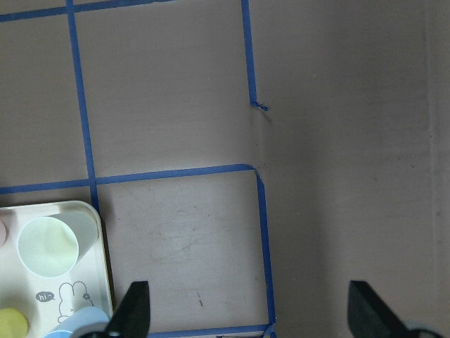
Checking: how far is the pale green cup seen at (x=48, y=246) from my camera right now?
18.2 inches.
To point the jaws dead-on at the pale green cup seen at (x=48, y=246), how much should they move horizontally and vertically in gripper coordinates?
Left 10.5 inches, down 3.3 inches.
